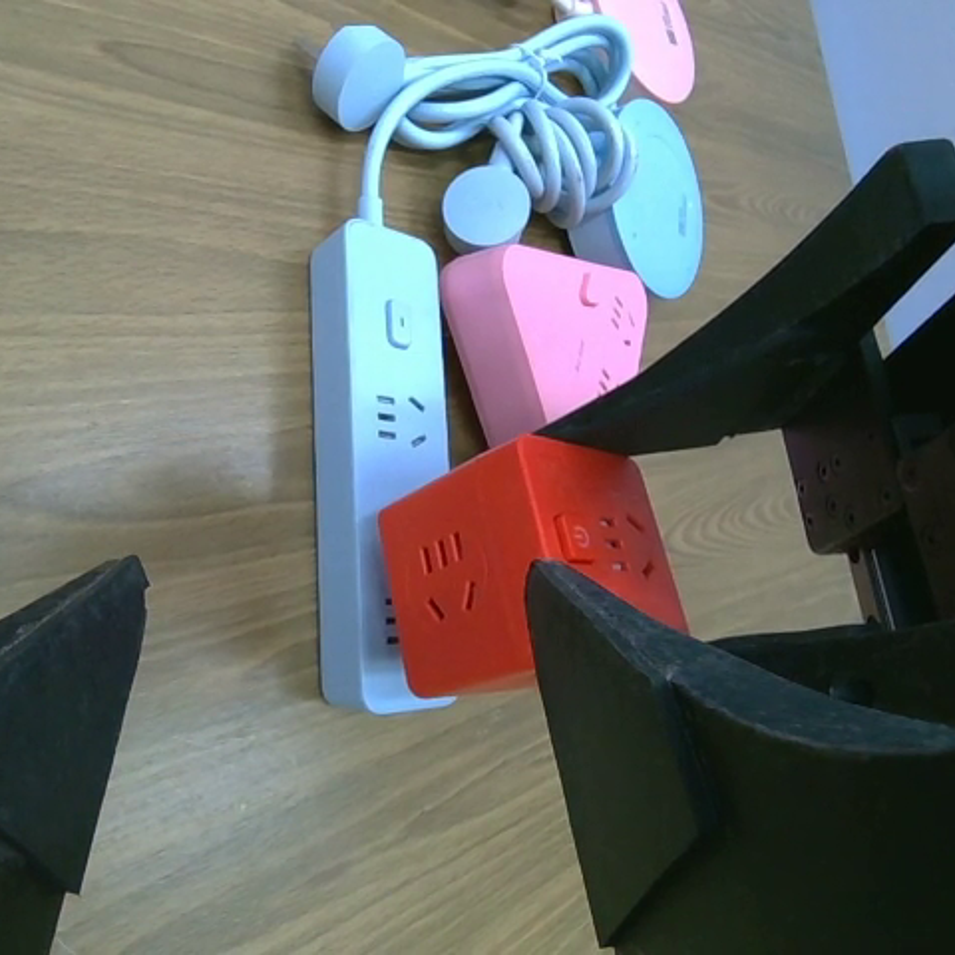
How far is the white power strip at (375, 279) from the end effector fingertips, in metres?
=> 0.159
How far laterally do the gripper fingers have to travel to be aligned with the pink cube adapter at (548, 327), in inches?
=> 3.1 right
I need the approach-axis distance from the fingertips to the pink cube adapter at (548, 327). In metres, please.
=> 0.162
